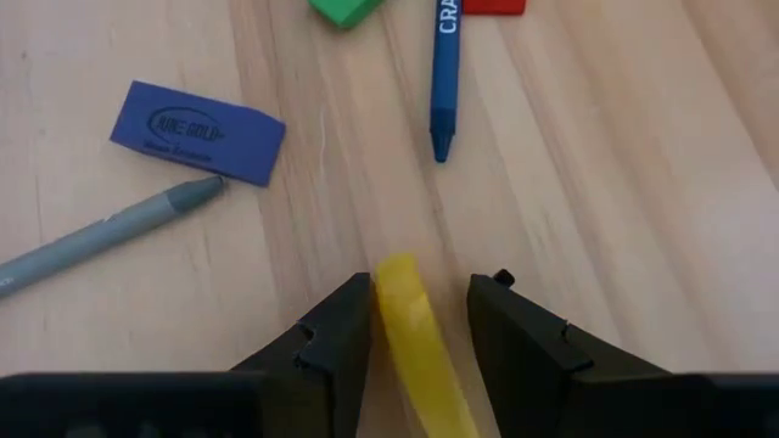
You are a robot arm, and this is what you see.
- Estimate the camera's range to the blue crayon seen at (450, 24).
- Roughly 0.121 metres.
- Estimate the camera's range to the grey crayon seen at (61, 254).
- Roughly 0.115 metres.
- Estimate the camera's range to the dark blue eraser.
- Roughly 0.118 metres.
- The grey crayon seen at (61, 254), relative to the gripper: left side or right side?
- Left.
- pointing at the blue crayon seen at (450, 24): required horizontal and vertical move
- Right by 0.009 metres and up by 0.070 metres.
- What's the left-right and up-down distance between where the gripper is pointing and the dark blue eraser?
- Left by 0.062 metres and up by 0.039 metres.
